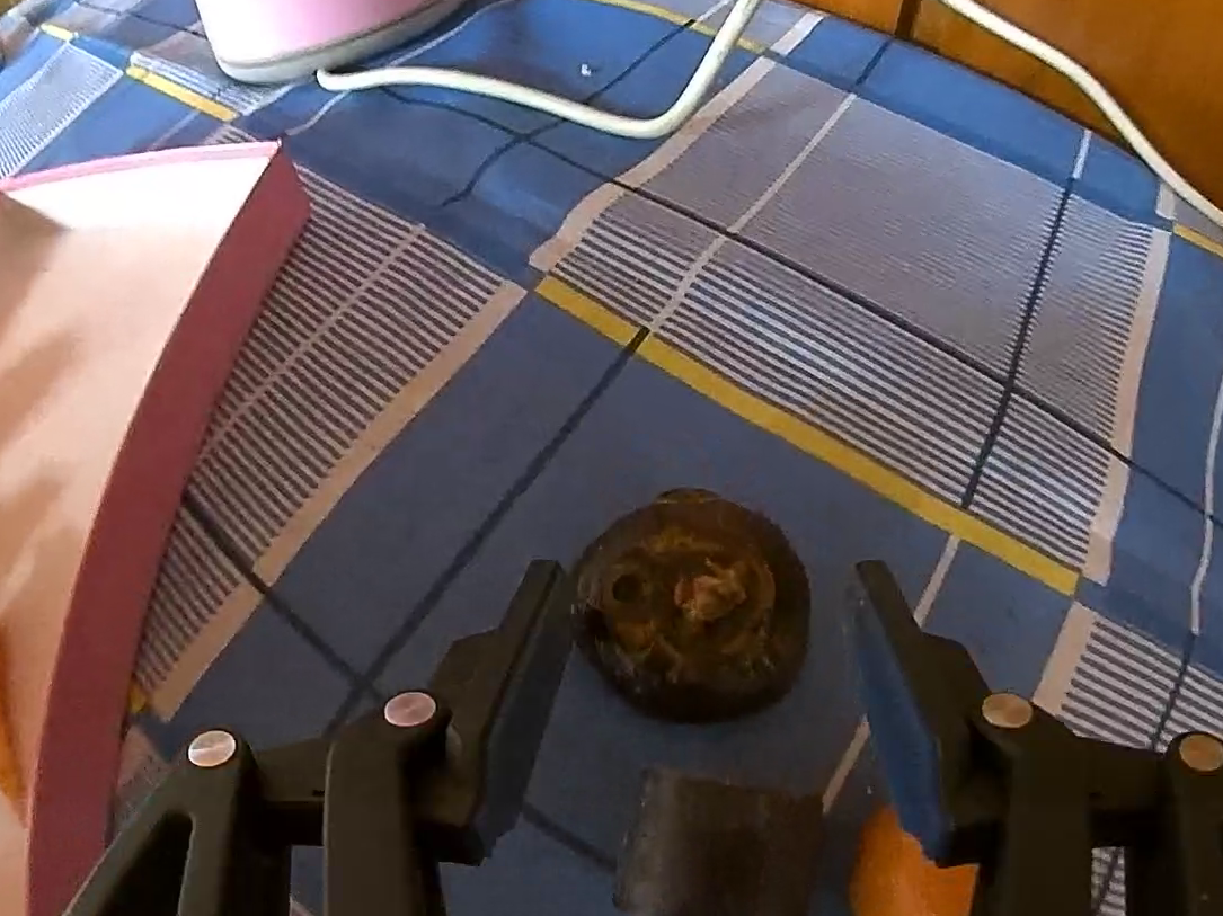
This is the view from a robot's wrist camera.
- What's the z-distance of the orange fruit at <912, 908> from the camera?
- Estimated at 9.0 cm.
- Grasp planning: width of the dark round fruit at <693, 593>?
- Approximately 4.4 cm.
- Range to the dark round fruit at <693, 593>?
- The depth is 12.4 cm.
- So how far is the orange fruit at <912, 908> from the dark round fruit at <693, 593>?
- roughly 7.2 cm
